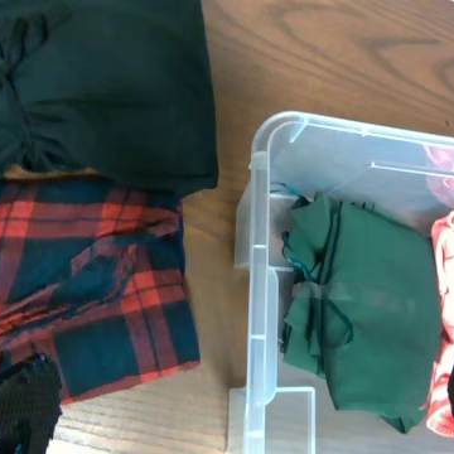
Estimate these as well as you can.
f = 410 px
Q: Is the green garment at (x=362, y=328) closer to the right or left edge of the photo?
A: right
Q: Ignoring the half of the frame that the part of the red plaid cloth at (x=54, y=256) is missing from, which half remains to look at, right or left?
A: left
